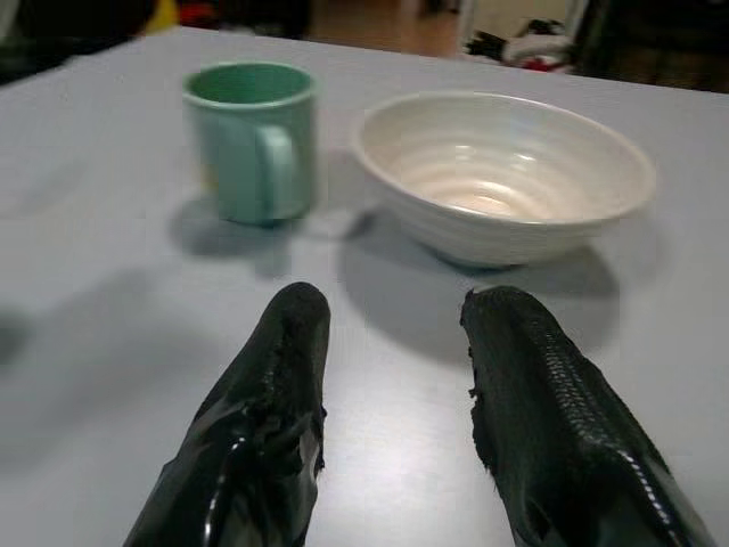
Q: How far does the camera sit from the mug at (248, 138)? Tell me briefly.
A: From the viewpoint of this photo, the mug at (248, 138) is 25.4 cm away.
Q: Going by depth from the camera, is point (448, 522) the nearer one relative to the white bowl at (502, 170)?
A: yes
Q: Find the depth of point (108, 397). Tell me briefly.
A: Along the camera's viewing axis, point (108, 397) is 20.4 cm out.
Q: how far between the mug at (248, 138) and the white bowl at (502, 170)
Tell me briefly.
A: Between the mug at (248, 138) and the white bowl at (502, 170), the distance is 16.9 cm.
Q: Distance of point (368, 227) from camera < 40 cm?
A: yes
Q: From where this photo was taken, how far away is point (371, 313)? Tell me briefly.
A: From the lens, point (371, 313) is about 24.7 cm away.
